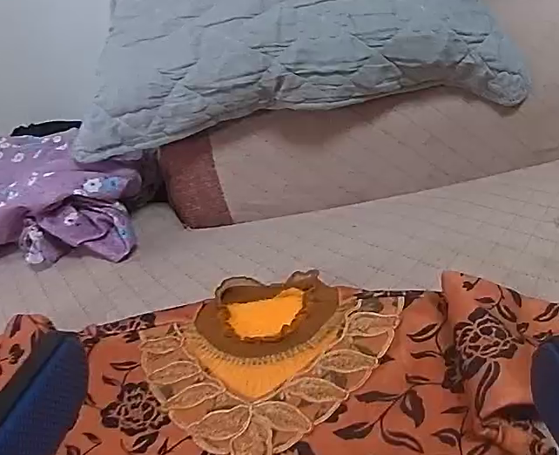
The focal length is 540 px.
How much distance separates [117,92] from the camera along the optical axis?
0.720 meters

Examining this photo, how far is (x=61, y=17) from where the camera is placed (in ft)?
3.200

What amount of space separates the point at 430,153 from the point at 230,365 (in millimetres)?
427

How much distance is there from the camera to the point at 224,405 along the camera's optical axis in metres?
0.465

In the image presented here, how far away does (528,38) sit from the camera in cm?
71.4

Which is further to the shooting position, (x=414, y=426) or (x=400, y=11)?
(x=400, y=11)

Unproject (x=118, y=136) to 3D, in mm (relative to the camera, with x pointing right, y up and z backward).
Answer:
(-228, 125, -727)

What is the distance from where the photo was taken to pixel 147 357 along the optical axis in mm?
541

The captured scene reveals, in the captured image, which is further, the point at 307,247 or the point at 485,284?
the point at 307,247

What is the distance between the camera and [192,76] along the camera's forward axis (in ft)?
2.271

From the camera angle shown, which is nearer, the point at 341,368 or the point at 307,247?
the point at 341,368

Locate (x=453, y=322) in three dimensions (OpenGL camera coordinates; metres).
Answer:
(0.156, -0.089, -0.465)

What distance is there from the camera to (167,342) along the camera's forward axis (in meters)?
0.555

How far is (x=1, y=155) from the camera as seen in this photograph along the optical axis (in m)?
0.960

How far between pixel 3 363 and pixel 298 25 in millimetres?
577

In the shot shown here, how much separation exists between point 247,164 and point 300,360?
35.9cm

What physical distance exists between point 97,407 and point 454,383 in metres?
0.334

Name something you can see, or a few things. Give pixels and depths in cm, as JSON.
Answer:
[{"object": "crumpled purple flowered garment", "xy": [36, 199], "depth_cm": 71.6}, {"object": "grey pillow", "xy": [297, 33], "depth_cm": 67.5}]
